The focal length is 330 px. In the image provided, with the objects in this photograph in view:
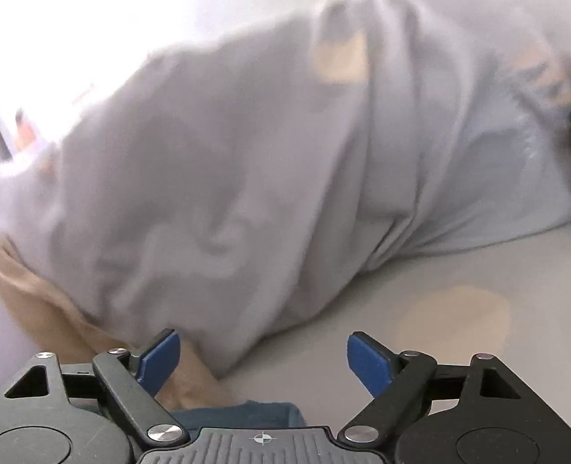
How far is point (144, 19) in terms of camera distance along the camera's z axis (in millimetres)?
740

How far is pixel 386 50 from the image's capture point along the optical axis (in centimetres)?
25.4

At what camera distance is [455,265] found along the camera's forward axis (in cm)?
25.5

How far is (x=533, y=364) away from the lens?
5.60 inches

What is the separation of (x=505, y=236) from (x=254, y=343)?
0.781ft

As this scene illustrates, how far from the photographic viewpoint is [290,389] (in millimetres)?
211

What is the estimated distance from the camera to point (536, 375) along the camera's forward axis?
0.135m

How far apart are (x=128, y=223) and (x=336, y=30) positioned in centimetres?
25.5

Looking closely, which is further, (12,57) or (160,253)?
(12,57)

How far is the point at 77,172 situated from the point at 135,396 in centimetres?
24.7

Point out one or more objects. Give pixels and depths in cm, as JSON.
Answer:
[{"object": "white garment", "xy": [268, 158], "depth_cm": 25.3}]

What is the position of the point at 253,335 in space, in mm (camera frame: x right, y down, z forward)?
(-24, 81, 252)

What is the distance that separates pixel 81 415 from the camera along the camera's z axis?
50 millimetres

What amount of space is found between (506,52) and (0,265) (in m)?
0.513

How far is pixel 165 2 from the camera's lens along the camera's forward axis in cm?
72.0

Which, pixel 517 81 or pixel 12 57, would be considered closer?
pixel 517 81

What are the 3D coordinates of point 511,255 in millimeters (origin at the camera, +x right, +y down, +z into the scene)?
(188, 16, 231)

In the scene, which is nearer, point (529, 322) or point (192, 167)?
point (529, 322)
